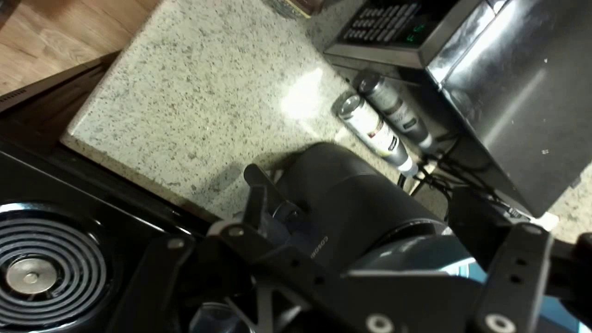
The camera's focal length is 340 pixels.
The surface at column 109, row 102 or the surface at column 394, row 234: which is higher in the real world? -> surface at column 394, row 234
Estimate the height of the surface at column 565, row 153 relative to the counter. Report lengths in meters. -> 0.287
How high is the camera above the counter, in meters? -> 0.570
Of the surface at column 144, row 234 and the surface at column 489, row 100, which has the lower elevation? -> surface at column 144, row 234
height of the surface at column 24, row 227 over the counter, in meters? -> 0.067
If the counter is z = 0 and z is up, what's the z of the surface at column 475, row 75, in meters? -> 0.287
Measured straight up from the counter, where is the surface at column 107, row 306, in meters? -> 0.053
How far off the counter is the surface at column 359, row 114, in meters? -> 0.047
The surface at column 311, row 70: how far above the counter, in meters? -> 0.000
